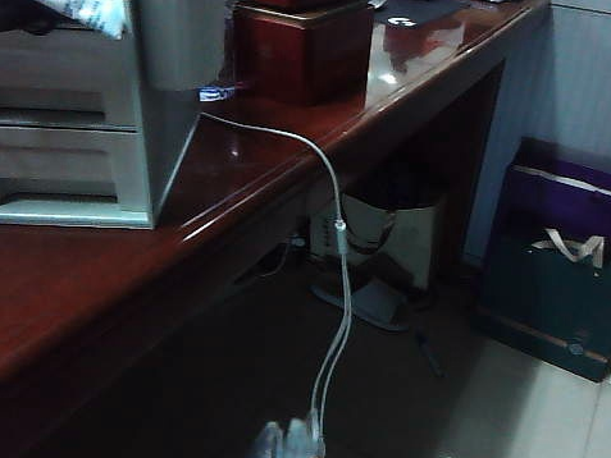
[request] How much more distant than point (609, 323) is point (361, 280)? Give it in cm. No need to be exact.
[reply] 27 centimetres
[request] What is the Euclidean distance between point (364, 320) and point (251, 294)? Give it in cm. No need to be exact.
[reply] 30 centimetres
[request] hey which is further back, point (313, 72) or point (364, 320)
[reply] point (364, 320)
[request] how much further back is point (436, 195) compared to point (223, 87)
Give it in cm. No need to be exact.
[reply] 79 centimetres
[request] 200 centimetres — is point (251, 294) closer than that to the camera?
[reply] yes
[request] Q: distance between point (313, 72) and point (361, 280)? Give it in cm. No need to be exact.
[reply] 100 centimetres
